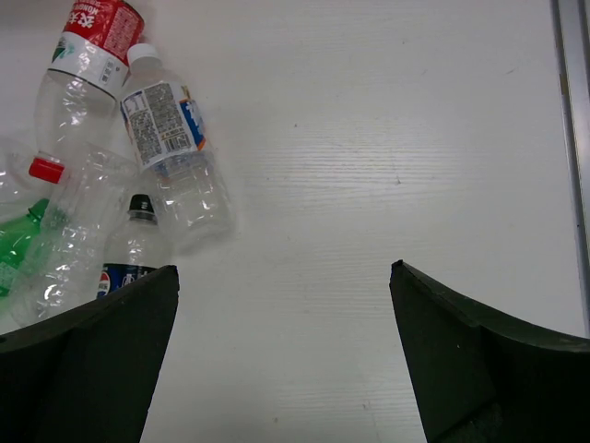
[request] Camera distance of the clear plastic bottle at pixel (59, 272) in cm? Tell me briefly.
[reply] Roughly 35.1 cm from the viewpoint.
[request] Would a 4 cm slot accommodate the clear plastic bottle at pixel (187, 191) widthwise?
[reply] No
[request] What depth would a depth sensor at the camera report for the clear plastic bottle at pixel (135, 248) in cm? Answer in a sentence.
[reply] It's about 34.7 cm away.
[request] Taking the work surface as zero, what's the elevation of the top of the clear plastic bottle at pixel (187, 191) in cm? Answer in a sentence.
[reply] It reaches 6.3 cm.
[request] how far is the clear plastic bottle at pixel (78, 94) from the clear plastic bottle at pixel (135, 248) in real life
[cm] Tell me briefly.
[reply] Estimated: 16.0 cm.
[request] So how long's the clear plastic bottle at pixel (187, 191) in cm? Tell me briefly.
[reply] 20.2 cm.
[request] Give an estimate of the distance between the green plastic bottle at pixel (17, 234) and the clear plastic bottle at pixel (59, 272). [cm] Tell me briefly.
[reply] About 5.2 cm.
